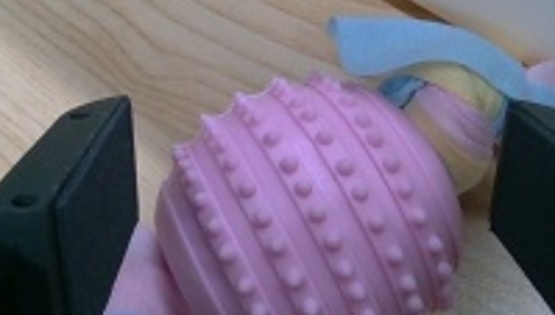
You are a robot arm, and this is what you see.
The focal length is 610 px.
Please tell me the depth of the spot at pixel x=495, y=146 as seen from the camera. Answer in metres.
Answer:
0.100 metres.
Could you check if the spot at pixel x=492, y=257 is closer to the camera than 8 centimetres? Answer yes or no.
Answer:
No.
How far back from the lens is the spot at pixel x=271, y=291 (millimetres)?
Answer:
99 millimetres.
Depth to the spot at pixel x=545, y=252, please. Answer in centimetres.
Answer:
8.7 centimetres.
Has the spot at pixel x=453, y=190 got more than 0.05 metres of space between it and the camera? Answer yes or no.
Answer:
Yes.
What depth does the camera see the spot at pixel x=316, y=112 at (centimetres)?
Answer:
9.0 centimetres.
